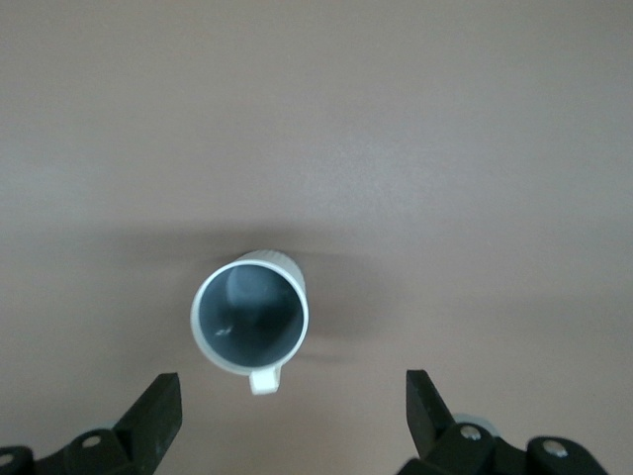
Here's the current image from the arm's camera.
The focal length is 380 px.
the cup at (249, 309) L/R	left
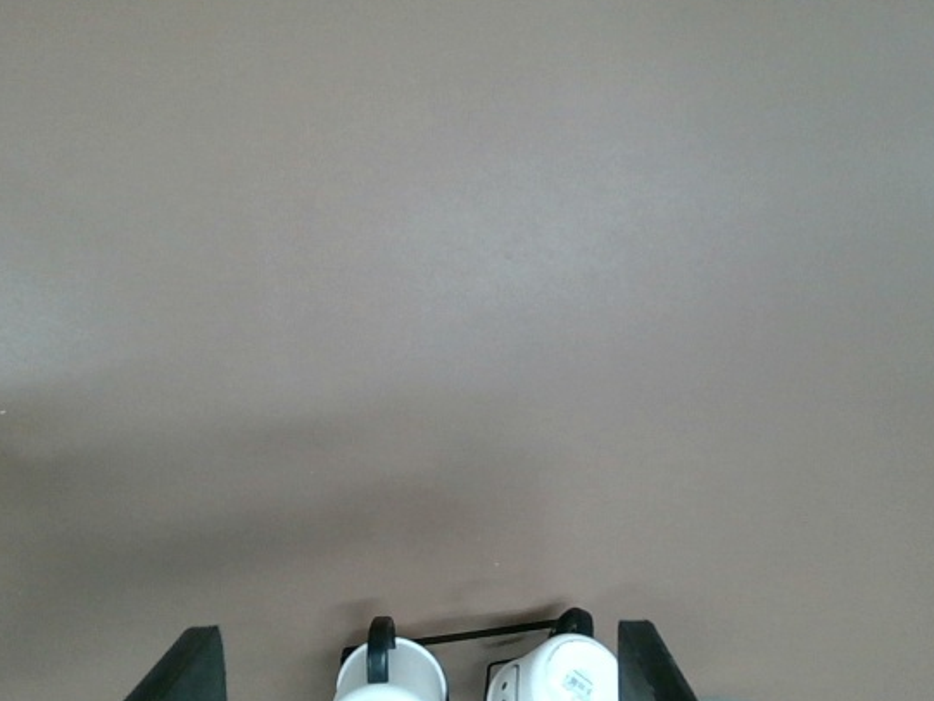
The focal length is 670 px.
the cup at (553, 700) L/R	right
